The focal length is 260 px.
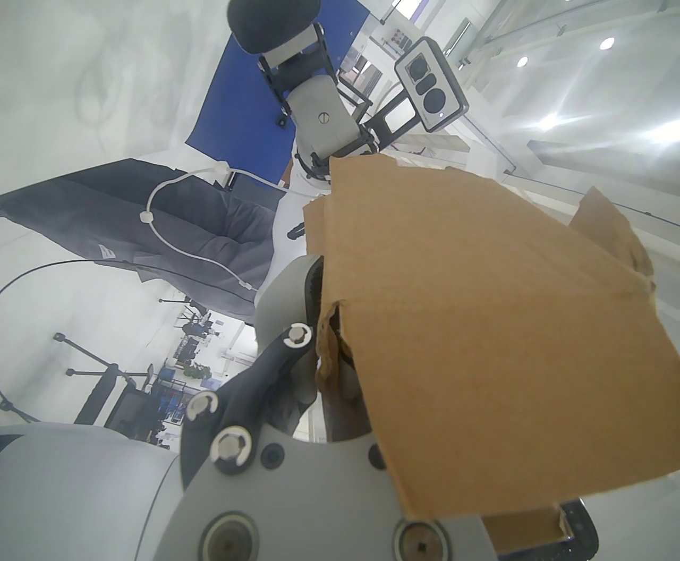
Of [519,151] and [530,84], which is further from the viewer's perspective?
[519,151]

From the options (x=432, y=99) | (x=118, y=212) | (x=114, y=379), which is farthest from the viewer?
(x=114, y=379)

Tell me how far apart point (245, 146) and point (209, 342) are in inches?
188.68

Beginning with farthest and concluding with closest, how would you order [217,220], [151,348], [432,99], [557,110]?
[557,110] > [151,348] > [217,220] > [432,99]

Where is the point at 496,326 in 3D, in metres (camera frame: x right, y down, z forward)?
(0.042, 0.012, 0.063)

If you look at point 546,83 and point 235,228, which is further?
point 546,83

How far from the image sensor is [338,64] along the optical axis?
499 millimetres

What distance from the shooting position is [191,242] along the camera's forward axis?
727 millimetres

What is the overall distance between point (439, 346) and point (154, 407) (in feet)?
8.864

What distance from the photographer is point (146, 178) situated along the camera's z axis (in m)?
0.729

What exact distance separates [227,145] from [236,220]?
0.351m

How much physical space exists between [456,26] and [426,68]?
728.4cm

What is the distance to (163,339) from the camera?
4054 mm

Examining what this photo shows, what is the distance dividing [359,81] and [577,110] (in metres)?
4.144

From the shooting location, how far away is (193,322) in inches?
177.93

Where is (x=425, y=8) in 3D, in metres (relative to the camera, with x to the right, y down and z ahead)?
(1.863, -5.339, 4.570)

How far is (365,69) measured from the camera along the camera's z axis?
532.8 centimetres

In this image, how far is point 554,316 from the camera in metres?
0.064

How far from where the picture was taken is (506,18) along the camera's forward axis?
4281 mm

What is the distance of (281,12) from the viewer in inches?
5.62

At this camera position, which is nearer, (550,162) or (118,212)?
(118,212)

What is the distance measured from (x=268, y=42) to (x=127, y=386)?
8.195 feet

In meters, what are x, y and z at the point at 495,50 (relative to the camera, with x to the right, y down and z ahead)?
(3.303, -4.588, 4.663)
